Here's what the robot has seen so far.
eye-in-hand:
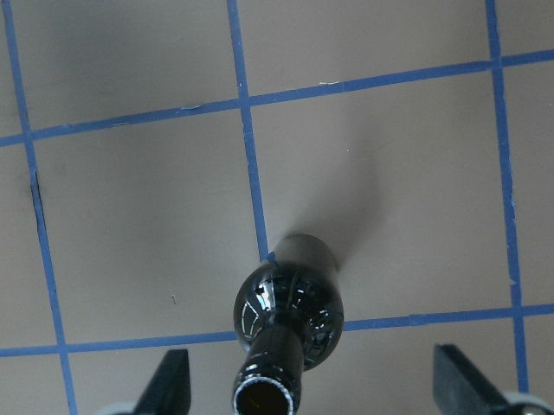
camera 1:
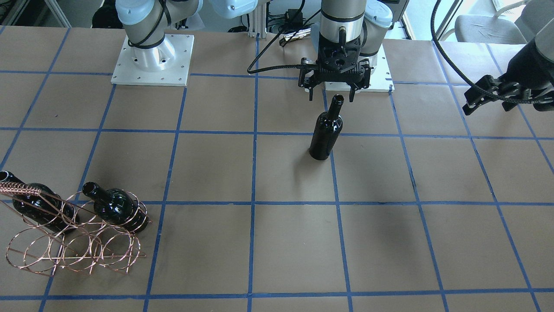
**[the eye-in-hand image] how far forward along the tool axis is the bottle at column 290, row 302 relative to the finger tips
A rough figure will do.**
7 centimetres.

